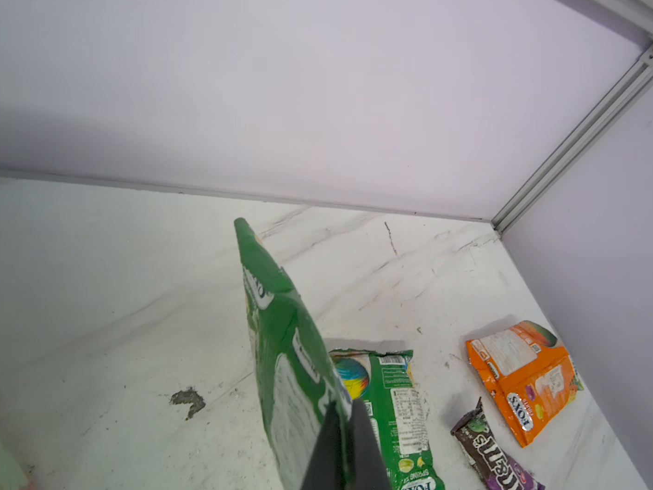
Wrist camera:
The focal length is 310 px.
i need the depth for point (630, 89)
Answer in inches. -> Maybe 18.3 inches.
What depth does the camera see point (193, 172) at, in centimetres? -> Close to 49.0 centimetres.
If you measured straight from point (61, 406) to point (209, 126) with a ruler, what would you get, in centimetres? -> Estimated: 32.8 centimetres.
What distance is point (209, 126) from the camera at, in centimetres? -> About 43.7 centimetres.
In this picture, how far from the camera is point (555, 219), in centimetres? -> I'd say 60.4 centimetres.
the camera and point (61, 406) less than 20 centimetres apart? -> nope
